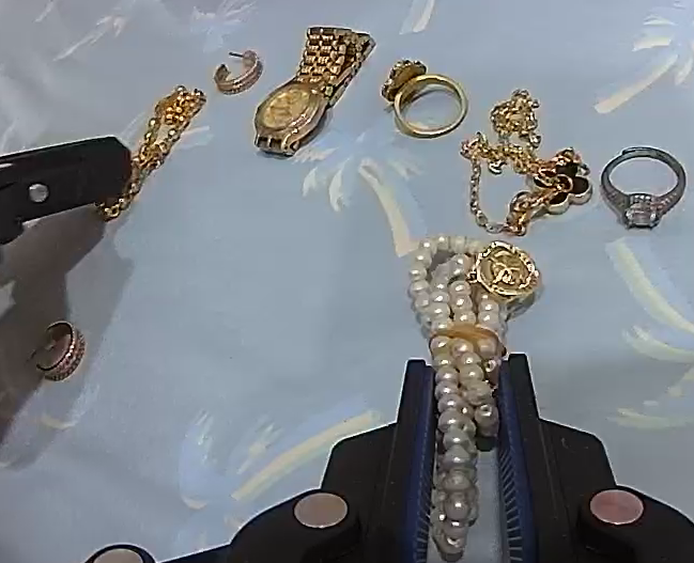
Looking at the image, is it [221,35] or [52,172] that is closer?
[52,172]

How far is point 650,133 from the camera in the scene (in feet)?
0.500

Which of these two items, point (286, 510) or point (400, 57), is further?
point (400, 57)

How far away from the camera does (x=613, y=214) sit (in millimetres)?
144

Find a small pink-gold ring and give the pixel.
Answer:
(58,349)

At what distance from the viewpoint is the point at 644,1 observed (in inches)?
7.14

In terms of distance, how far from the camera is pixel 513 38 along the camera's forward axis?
191 mm

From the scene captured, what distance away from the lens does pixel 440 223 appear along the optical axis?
6.31 inches

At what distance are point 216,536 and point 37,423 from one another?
7.0 centimetres

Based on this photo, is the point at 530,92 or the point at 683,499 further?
the point at 530,92

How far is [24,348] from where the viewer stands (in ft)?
0.619

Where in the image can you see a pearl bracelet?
[458, 344]

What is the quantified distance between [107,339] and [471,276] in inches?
4.04

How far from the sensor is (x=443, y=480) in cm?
12.1

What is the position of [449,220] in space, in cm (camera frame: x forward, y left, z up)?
(16.0, -2.5, 1.5)

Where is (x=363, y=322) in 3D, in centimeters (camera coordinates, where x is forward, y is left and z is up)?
(15.2, -0.4, -0.9)

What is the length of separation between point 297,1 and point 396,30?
0.056m

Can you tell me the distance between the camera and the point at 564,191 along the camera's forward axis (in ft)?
0.492

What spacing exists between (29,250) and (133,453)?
10.1cm
